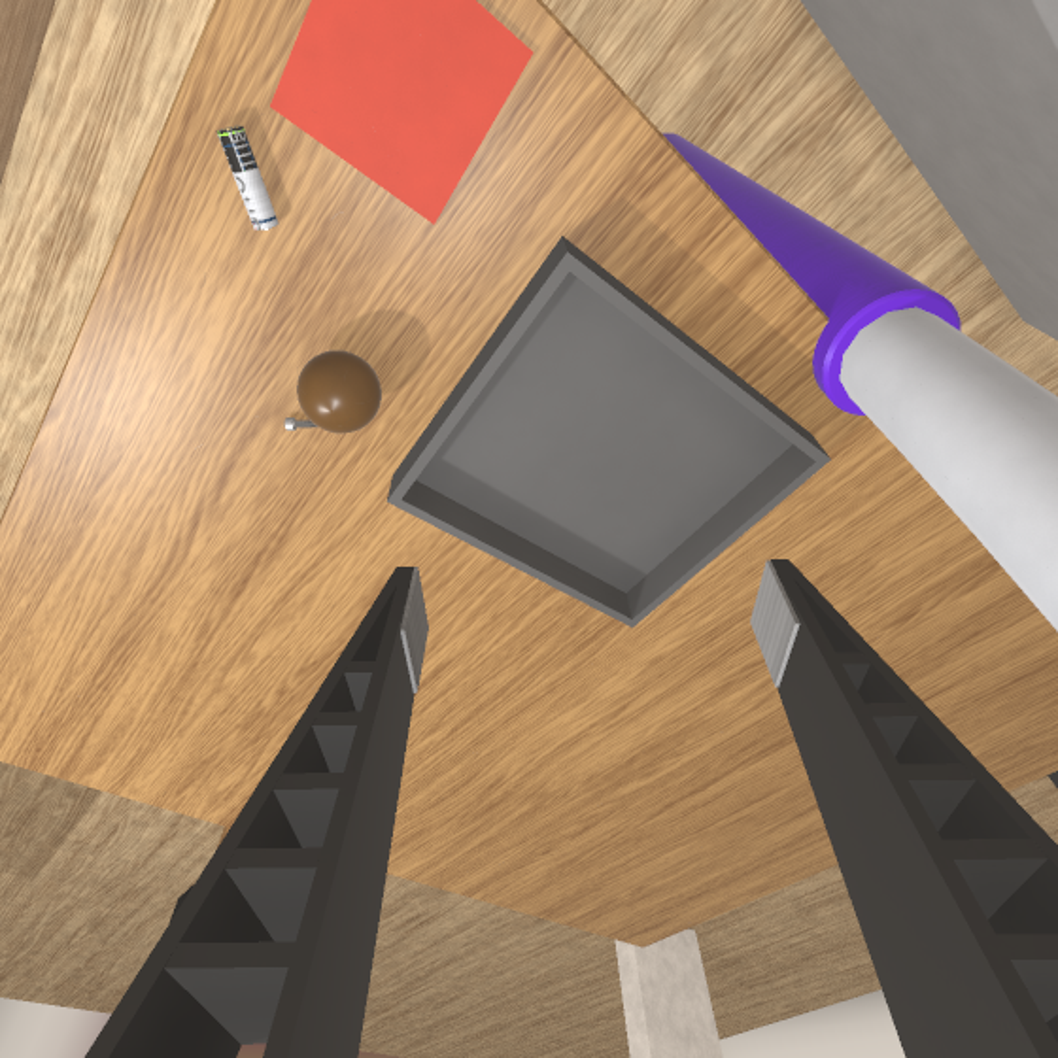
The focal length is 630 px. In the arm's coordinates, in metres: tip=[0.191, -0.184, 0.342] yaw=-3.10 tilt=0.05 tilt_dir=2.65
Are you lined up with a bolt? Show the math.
Bolt: at (295, 424)
Going straight down, the gripper lands at: (527, 215)
Error right in the picture ≈ -0.171 m
Error up in the picture ≈ -0.131 m
Picture right, in the arm's axes = (cos(yaw), sin(yaw)) = (cos(-3.10), sin(-3.10)) = (-0.999, -0.042)
Picture up, in the arm's axes = (-sin(yaw), cos(yaw)) = (0.042, -0.999)
Move = error right × picture right + error up × picture up = -0.171 × (-0.999, -0.042) + (-0.131) × (0.042, -0.999) = (0.165, 0.138) m
New position = tip + move = (0.191, -0.184) + (0.165, 0.138) = (0.356, -0.046) m
Length of the move = √(0.165² + 0.138²) = 0.215 m
Lined up (within 0.02 m)? 0.215 ≥ 0.02, so no
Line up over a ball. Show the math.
Ball: at (339, 392)
Going straight down, the gripper lands at: (527, 215)
Error right in the picture ≈ -0.122 m
Error up in the picture ≈ -0.086 m
Picture right, in the arm's axes = (cos(yaw), sin(yaw)) = (cos(-3.10), sin(-3.10)) = (-0.999, -0.042)
Picture up, in the arm's axes = (-sin(yaw), cos(yaw)) = (0.042, -0.999)
Move = error right × picture right + error up × picture up = -0.122 × (-0.999, -0.042) + (-0.086) × (0.042, -0.999) = (0.118, 0.091) m
New position = tip + move = (0.191, -0.184) + (0.118, 0.091) = (0.309, -0.093) m
Length of the move = √(0.118² + 0.091²) = 0.149 m
Already lined up (within 0.02 m)? 0.149 ≥ 0.02, so no
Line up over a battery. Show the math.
Battery: at (248, 176)
Going straight down, the gripper lands at: (527, 215)
Error right in the picture ≈ -0.155 m
Error up in the picture ≈ 0.027 m
Picture right, in the arm's axes = (cos(yaw), sin(yaw)) = (cos(-3.10), sin(-3.10)) = (-0.999, -0.042)
Picture up, in the arm's axes = (-sin(yaw), cos(yaw)) = (0.042, -0.999)
Move = error right × picture right + error up × picture up = -0.155 × (-0.999, -0.042) + 0.027 × (0.042, -0.999) = (0.156, -0.020) m
New position = tip + move = (0.191, -0.184) + (0.156, -0.020) = (0.347, -0.204) m
Length of the move = √(0.156² + (-0.020)²) = 0.157 m
Already lined up (within 0.02 m)? 0.157 ≥ 0.02, so no
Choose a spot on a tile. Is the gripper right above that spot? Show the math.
Tile: at (401, 89)
Going straight down, the gripper lands at: (527, 215)
Error right in the picture ≈ -0.066 m
Error up in the picture ≈ 0.064 m
Picture right, in the arm's axes = (cos(yaw), sin(yaw)) = (cos(-3.10), sin(-3.10)) = (-0.999, -0.042)
Picture up, in the arm's axes = (-sin(yaw), cos(yaw)) = (0.042, -0.999)
Move = error right × picture right + error up × picture up = -0.066 × (-0.999, -0.042) + 0.064 × (0.042, -0.999) = (0.069, -0.061) m
New position = tip + move = (0.191, -0.184) + (0.069, -0.061) = (0.260, -0.245) m
Length of the move = √(0.069² + (-0.061)²) = 0.092 m
Lined up (within 0.02 m)? 0.092 ≥ 0.02, so no
